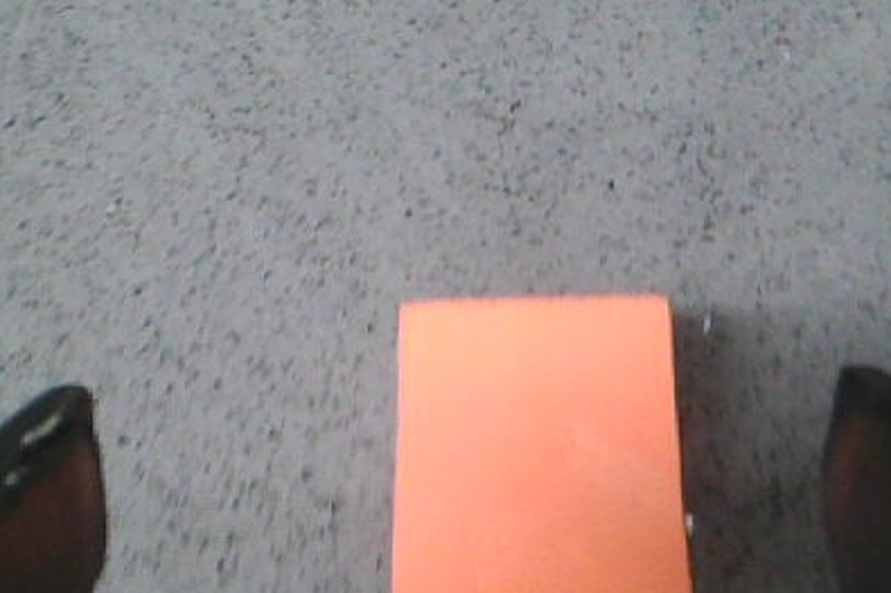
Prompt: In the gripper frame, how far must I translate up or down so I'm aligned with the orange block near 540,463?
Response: down: 6.6cm

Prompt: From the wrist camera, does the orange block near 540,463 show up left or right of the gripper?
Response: right

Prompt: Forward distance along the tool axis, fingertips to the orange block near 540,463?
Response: approx. 9.1cm

